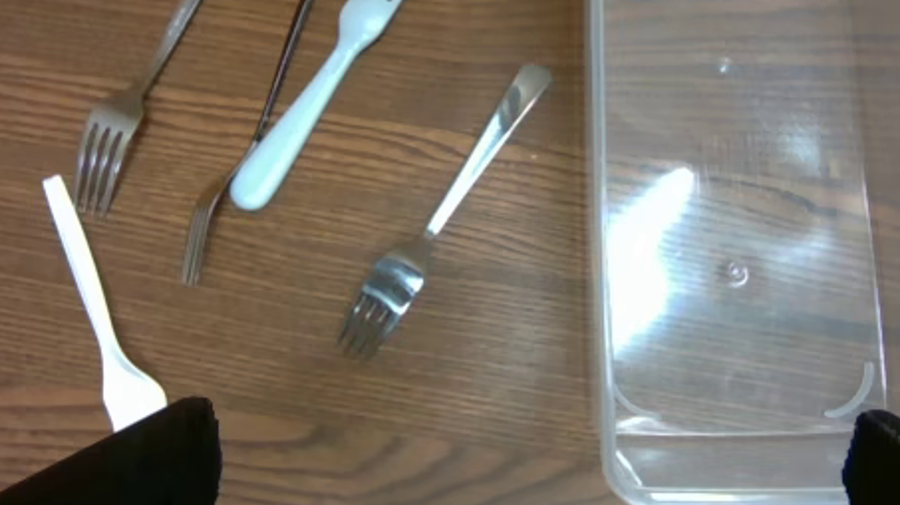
Suppose two copies of the container at (823, 283) slid sideways at the same speed in opposite directions. Which way, left or right, is the one that exits the photo last going?
left
Would an arrow drawn from the gripper pointing toward the white plastic fork at (368, 10) aim to the right or left?
left
